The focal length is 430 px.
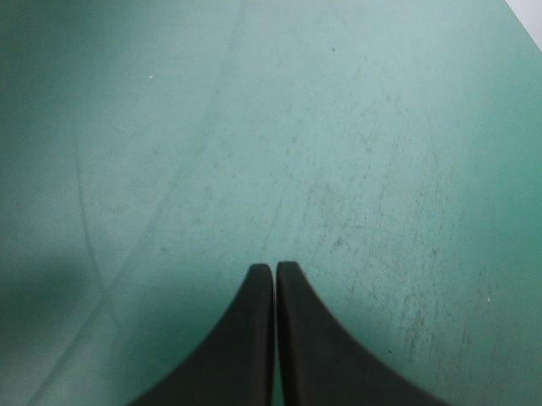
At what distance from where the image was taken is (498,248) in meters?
0.43

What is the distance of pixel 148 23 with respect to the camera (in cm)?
23.0

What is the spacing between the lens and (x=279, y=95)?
0.919 feet

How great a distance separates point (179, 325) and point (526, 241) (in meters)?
0.40

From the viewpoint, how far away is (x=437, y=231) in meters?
0.37

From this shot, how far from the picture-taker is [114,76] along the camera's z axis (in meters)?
0.22

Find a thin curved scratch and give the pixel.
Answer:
(87, 239)

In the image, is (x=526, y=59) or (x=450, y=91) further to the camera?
(x=526, y=59)

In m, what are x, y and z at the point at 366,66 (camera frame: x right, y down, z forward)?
(0.075, -0.109, 0.336)

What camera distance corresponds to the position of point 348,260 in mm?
303

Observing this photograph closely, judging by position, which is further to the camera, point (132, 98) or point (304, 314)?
point (132, 98)

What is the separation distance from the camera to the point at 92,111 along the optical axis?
0.21m

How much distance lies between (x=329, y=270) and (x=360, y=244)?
36 mm

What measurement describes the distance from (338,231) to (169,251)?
0.12m

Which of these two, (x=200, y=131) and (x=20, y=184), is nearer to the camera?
(x=20, y=184)

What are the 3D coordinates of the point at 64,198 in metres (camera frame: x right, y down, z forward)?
(-0.095, -0.002, 0.198)

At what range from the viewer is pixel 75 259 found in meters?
0.20
